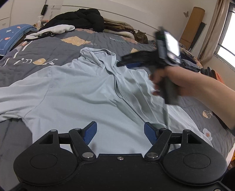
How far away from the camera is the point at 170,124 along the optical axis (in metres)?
0.30

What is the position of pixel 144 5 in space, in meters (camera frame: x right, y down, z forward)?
(0.397, -1.523, 1.322)

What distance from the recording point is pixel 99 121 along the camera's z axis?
0.24 meters

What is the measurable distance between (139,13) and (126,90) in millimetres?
1738

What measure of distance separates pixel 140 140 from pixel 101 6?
5.808 feet

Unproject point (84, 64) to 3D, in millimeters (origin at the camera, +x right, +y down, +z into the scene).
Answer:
(-135, -120, 385)

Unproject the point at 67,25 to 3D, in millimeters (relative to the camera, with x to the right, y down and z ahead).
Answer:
(-443, -597, 696)

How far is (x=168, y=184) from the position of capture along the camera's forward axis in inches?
1.37

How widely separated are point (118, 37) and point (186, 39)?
1.52m

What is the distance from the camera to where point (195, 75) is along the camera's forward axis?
0.632 feet

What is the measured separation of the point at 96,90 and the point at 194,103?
0.52 m

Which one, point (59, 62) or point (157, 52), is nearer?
point (157, 52)

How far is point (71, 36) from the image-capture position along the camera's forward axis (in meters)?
0.71

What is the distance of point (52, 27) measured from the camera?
0.59 meters

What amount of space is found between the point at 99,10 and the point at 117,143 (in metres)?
1.75

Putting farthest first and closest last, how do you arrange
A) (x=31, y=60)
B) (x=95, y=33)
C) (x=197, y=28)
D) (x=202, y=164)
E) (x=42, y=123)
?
(x=197, y=28) > (x=95, y=33) > (x=31, y=60) > (x=42, y=123) > (x=202, y=164)

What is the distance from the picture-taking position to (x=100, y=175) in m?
0.04

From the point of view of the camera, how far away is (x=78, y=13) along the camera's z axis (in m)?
1.01

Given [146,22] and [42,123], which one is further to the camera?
[146,22]

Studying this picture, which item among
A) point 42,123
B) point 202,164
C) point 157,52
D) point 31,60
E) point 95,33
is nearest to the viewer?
point 202,164

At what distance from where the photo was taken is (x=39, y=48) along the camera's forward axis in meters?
0.43

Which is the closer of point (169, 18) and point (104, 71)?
point (104, 71)

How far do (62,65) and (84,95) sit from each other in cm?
18.9
